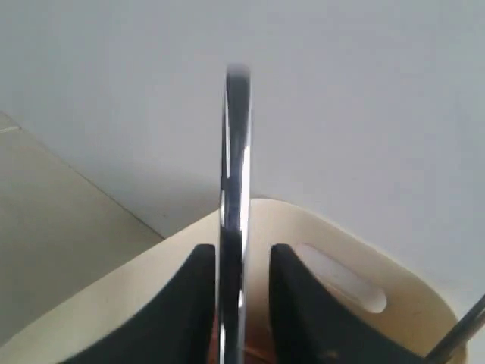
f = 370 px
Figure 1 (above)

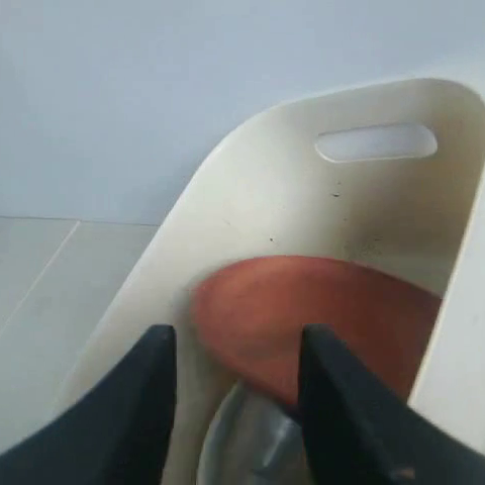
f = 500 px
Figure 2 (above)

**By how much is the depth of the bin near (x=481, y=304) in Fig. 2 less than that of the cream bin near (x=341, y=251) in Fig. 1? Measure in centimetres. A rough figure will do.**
9 cm

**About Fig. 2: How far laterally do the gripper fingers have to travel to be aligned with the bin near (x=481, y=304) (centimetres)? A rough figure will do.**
right: 10 cm

